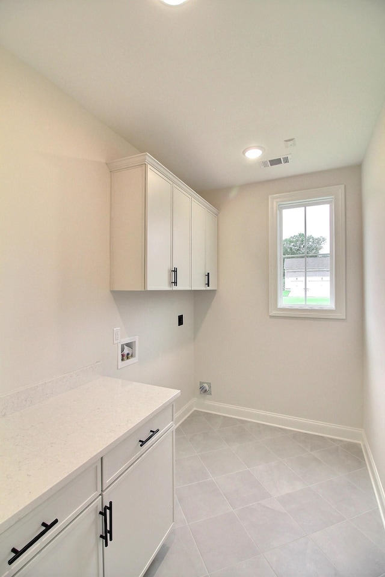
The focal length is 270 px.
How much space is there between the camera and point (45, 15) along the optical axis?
1.18m

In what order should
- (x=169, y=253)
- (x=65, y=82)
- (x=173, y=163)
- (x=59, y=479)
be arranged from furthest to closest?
1. (x=173, y=163)
2. (x=169, y=253)
3. (x=65, y=82)
4. (x=59, y=479)

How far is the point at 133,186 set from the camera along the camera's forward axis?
1889mm

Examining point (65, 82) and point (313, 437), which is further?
point (313, 437)

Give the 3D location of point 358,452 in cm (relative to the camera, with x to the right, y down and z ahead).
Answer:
(150, 149, 242)

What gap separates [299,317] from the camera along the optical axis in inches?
111

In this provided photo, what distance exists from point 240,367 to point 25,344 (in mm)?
2313

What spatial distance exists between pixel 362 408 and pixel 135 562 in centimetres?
235

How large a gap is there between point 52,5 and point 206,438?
3.16 metres

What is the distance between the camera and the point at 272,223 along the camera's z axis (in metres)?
2.93

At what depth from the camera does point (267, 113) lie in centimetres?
181

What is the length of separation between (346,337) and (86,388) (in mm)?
2381

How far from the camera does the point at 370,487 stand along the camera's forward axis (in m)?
1.98

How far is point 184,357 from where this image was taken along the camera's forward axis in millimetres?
3113

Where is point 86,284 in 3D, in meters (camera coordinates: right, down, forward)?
(-0.70, -0.03, 1.77)

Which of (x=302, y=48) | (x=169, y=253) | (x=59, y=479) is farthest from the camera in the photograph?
(x=169, y=253)

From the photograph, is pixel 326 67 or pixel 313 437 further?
pixel 313 437

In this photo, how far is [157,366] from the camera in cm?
256

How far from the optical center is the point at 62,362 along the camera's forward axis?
62.9 inches

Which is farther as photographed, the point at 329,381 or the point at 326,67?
the point at 329,381

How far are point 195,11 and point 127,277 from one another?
1.43 m

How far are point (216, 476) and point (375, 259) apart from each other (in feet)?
6.79

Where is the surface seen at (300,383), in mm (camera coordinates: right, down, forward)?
(1138, 999, 2812)
